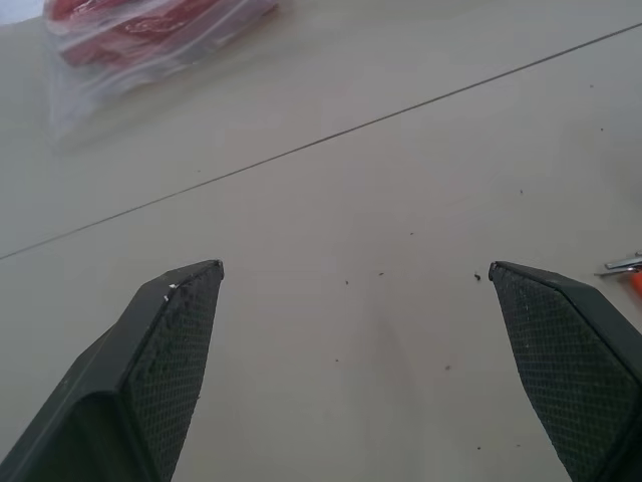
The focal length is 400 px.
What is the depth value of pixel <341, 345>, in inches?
Approx. 6.0 inches
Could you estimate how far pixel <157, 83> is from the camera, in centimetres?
Approx. 31.4 centimetres
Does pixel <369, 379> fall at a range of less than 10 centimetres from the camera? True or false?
False
